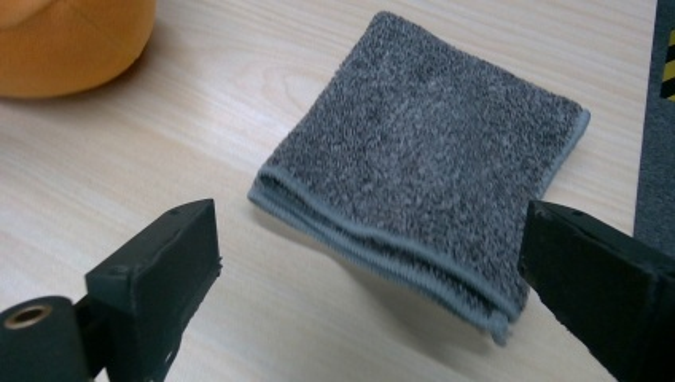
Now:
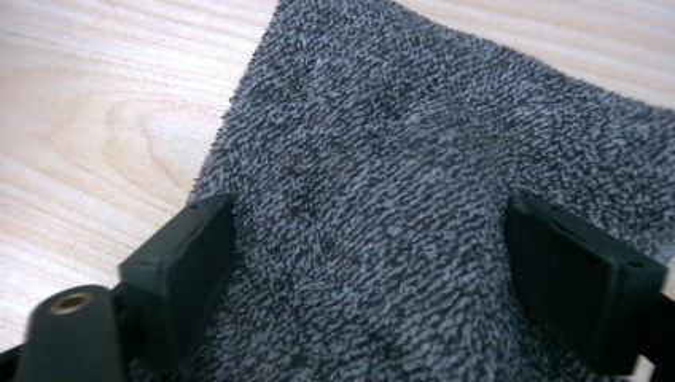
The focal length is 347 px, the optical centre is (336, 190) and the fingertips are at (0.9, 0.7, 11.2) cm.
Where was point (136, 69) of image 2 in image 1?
[280, 52]
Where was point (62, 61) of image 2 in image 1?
[240, 44]
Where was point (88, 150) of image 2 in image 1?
[253, 88]
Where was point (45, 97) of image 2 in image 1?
[231, 60]
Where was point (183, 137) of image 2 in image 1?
[304, 87]
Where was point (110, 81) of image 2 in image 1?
[266, 57]
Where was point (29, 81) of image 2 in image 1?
[222, 52]
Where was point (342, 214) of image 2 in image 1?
[392, 123]
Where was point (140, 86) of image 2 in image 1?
[283, 61]
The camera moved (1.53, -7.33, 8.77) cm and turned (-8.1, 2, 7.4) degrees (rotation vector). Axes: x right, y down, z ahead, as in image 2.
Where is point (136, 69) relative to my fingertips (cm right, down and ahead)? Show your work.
In image 1: (280, 52)
Lens distortion: small
With the camera's turn undone = (280, 52) rotated by (8.1, -2, -7.4) degrees = (241, 0)
Parallax in x = 241 − 136 = 105 px
Pixels from centre = 241 − 336 = -95 px
Depth = (focal length × move right − pixels from centre × move ahead) / parallax = (347 × 1.53 − (-95) × 8.77) / 105 = (530.91 − (-833.15)) / 105 = 1364.06 / 105 = 13.0 cm
Right of the camera = (x − centre x) × depth / focal length = (136 − 336) × 13.0 / 347 = -7.5 cm
Down from the camera = (y − centre y) × depth / focal length = (69 − 190) × 13.0 / 347 = -4.5 cm
From the fingertips = (right, down, depth) − fingertips = (-7.5, -4.5, 13.0) − (0.9, 0.7, 11.2) = (-8.4, -5.2, 1.8) cm
Would the fingertips close on that exact spot? no
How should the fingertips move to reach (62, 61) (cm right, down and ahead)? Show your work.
In image 1: (240, 44)
Lens distortion: small
With the camera's turn undone = (240, 44) rotated by (8.1, -2, -7.4) degrees = (196, -4)
Parallax in x = 196 − 62 = 134 px
Pixels from centre = 196 − 336 = -140 px
Depth = (focal length × move right − pixels from centre × move ahead) / parallax = (347 × 1.53 − (-140) × 8.77) / 134 = (530.91 − (-1227.8)) / 134 = 1758.71 / 134 = 13.1 cm
Right of the camera ≈ -10.5 cm
Down from the camera ≈ -4.9 cm
From the fingertips = (right, down, depth) − fingertips = (-10.5, -4.9, 13.1) − (0.9, 0.7, 11.2) = (-11.4, -5.6, 1.9) cm
Would the fingertips close on that exact spot? no
